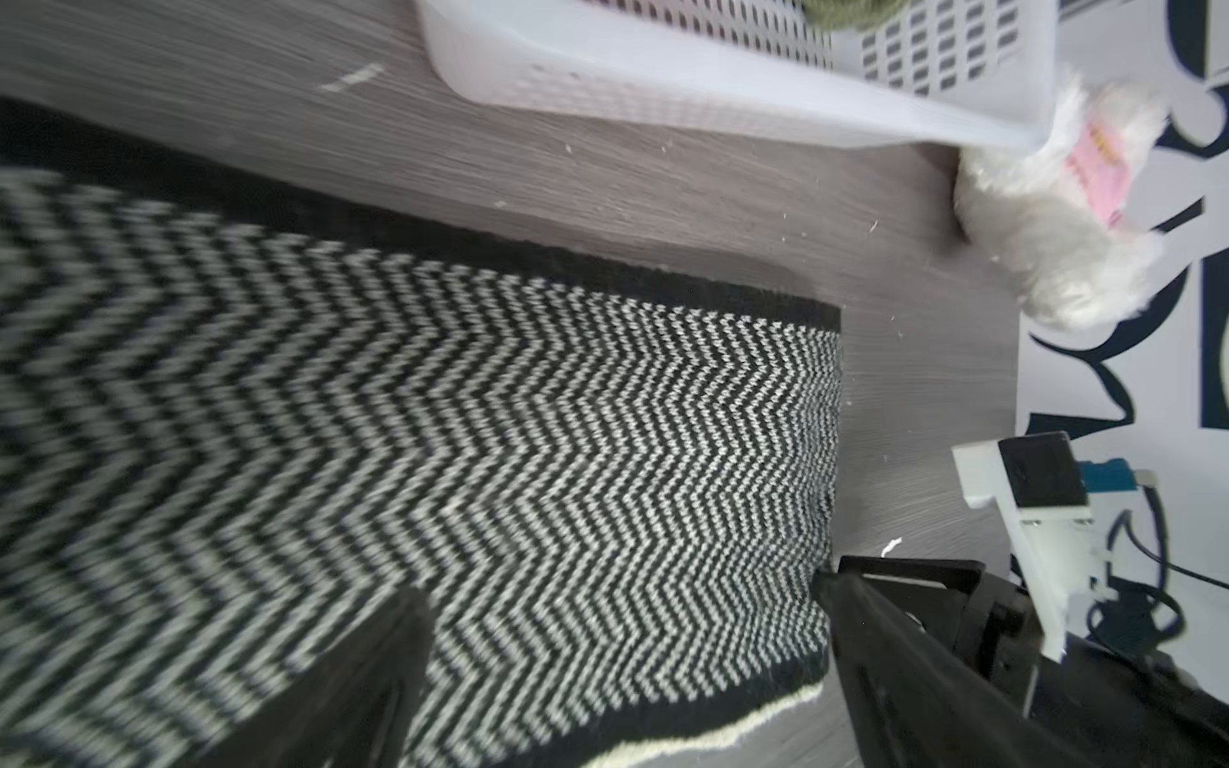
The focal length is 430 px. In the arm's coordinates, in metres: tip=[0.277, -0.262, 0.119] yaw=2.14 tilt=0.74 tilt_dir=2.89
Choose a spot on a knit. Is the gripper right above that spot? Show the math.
Knit: pixel (466, 432)
Where the gripper would land: (490, 506)
Gap right in the picture ~ -0.009 m
Gap up in the picture ~ 0.028 m
Picture right, in the arm's axes = (cos(yaw), sin(yaw)) = (cos(2.14), sin(2.14)) = (-0.539, 0.842)
Picture up, in the arm's axes = (-sin(yaw), cos(yaw)) = (-0.842, -0.539)
Move = gap right * picture right + gap up * picture up = -0.009 * (-0.539, 0.842) + 0.028 * (-0.842, -0.539) = (-0.019, -0.023) m
New position = tip + move = (0.277, -0.262) + (-0.019, -0.023) = (0.258, -0.285) m
Distance to move = sqrt((-0.019)**2 + (-0.023)**2) = 0.030 m
Lined up (within 0.02 m)? 0.030 >= 0.02, so no
